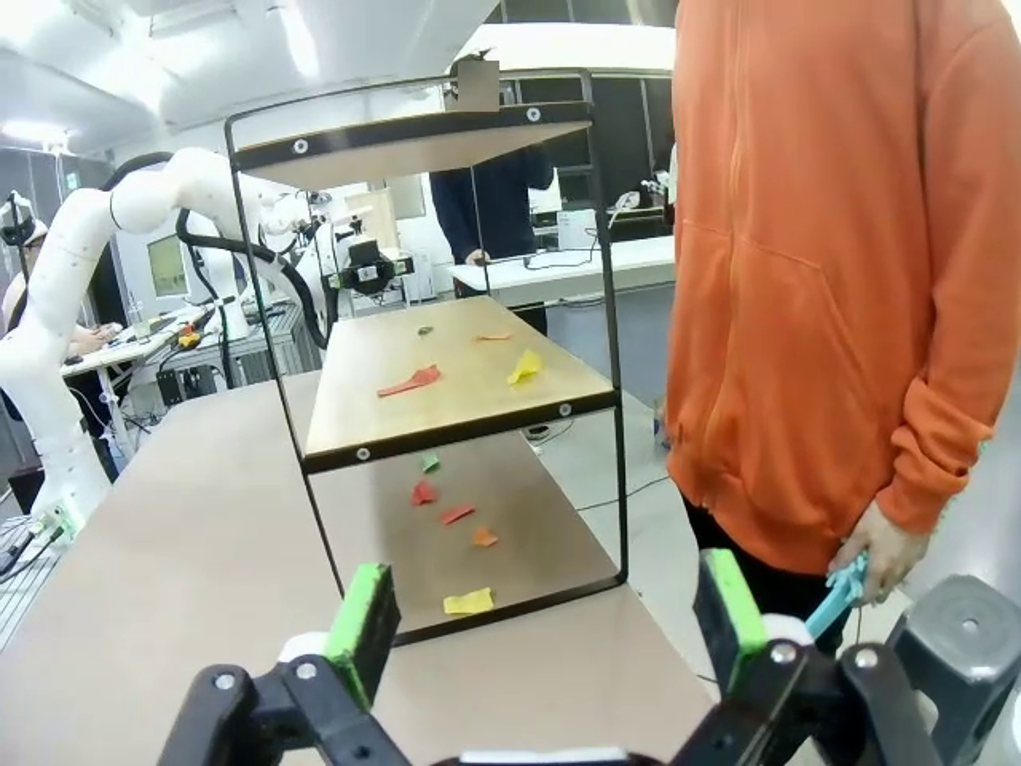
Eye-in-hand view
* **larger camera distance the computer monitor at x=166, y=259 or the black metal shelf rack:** computer monitor
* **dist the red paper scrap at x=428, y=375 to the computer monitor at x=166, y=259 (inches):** 127.8
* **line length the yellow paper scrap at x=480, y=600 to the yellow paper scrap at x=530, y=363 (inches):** 7.3
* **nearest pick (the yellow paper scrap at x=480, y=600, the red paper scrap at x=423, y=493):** yellow paper scrap
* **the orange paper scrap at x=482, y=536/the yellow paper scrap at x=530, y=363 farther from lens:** orange paper scrap
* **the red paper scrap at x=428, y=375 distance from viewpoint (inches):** 16.8
